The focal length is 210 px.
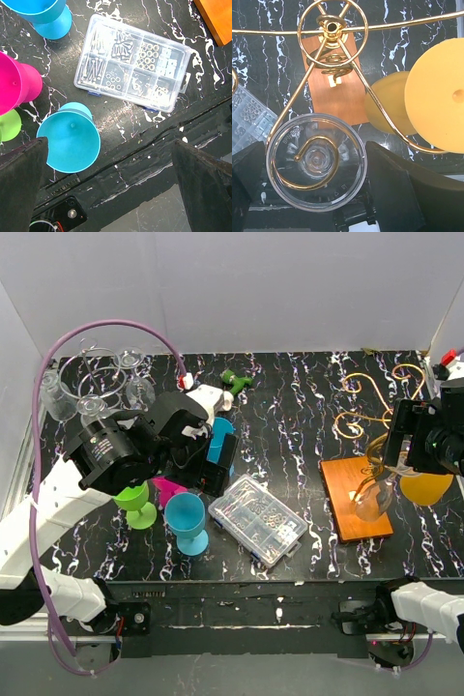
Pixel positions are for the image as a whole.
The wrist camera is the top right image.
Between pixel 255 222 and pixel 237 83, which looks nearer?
pixel 237 83

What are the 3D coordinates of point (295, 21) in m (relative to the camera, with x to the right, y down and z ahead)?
(-0.123, -0.221, 0.476)

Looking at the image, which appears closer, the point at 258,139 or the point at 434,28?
the point at 258,139

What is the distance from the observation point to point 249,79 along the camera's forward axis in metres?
0.478

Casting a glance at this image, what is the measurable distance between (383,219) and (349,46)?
409mm

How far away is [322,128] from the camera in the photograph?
5.55 inches

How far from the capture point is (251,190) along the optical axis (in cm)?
10.8

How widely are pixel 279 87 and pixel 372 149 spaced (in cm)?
40.6

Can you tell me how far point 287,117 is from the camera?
0.486 m

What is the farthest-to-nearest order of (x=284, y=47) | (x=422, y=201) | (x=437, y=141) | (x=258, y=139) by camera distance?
(x=284, y=47) → (x=258, y=139) → (x=437, y=141) → (x=422, y=201)

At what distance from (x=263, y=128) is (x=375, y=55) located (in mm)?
302

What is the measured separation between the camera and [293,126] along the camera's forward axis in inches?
5.44

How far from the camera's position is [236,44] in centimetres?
47.3

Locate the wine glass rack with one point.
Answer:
(331, 25)

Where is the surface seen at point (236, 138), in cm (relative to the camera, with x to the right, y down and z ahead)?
(-25.6, 5.2, 44.8)

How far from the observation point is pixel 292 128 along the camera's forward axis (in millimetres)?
138

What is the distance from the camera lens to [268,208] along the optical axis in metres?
0.496

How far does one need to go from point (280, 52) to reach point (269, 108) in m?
0.134
